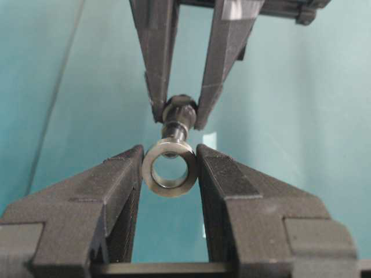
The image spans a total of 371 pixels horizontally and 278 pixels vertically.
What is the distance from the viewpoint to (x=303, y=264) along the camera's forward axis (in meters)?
0.067

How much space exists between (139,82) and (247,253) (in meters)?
0.289

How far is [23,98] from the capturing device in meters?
0.329

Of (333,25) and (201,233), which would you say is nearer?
(201,233)

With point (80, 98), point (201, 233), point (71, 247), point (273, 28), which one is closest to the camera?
point (71, 247)

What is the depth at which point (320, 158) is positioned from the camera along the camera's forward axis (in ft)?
1.013

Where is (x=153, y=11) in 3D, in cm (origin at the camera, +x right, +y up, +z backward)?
(-1.1, 5.6, -16.6)

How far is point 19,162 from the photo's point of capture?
295mm

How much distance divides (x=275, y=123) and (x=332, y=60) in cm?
10.4

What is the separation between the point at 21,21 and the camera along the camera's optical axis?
1.257 feet

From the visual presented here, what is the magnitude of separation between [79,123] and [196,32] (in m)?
0.158

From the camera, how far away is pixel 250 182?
9.8 cm

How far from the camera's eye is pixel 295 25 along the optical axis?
395 millimetres

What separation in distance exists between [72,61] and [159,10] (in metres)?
0.211

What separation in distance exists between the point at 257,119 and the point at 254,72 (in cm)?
5.7

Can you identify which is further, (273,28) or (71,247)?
(273,28)

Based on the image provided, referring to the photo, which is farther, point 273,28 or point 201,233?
point 273,28

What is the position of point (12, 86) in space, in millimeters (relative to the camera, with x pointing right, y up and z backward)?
(-152, 46, -336)

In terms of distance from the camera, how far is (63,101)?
1.079ft

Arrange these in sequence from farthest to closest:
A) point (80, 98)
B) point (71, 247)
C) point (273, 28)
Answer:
point (273, 28)
point (80, 98)
point (71, 247)

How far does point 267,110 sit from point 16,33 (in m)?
0.262

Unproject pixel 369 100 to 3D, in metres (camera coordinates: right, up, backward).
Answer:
(0.179, 0.034, -0.344)

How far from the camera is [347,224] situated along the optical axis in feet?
0.913
